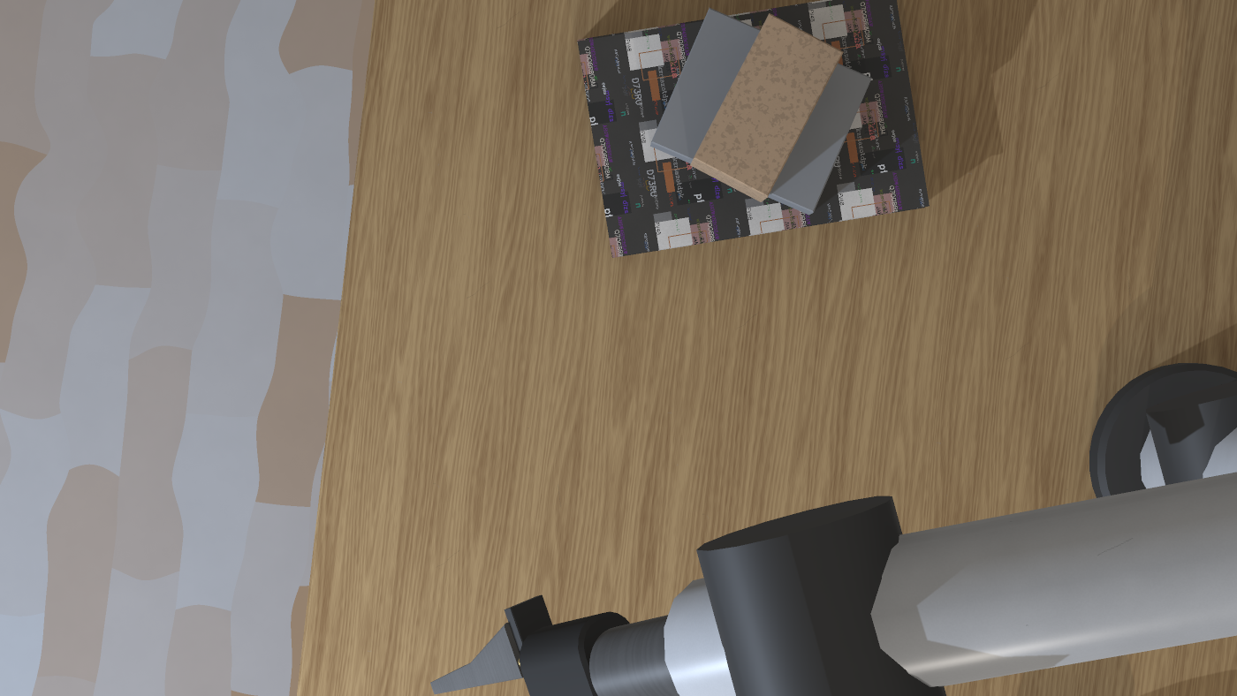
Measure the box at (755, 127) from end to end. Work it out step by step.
Real span ≈ 9.5 cm
Edge pixels: (727, 183), (806, 32)
Span in pixels = sqrt((806 - 727)^2 + (183 - 32)^2) = 170 px
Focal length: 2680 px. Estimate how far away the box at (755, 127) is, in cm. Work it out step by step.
Distance from the camera = focal length * real span / span in pixels = 2680 * 9.5 / 170 = 149.8 cm
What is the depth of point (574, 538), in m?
1.631
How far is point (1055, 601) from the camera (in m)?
1.146
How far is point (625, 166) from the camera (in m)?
1.605
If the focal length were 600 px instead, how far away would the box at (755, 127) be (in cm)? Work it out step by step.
Distance from the camera = focal length * real span / span in pixels = 600 * 9.5 / 170 = 33.5 cm
